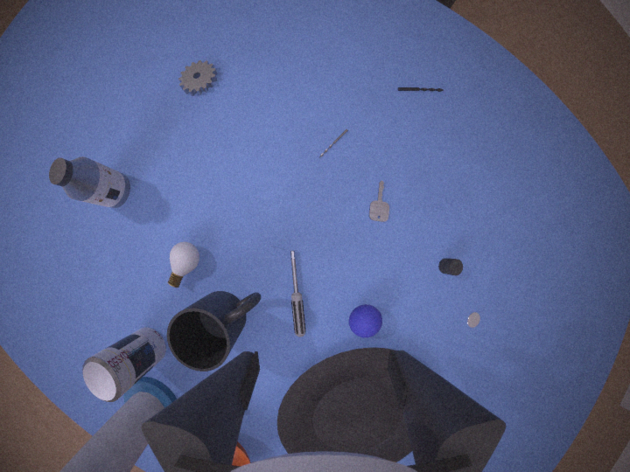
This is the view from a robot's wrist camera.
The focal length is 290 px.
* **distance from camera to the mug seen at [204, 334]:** 33.2 centimetres
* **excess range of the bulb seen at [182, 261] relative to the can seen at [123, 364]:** 7.9 centimetres
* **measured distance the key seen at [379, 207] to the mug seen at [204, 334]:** 28.1 centimetres
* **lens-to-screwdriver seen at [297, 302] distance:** 34.9 centimetres
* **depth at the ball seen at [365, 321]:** 32.7 centimetres
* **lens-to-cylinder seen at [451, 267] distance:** 34.9 centimetres
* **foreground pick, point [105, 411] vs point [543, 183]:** point [105, 411]
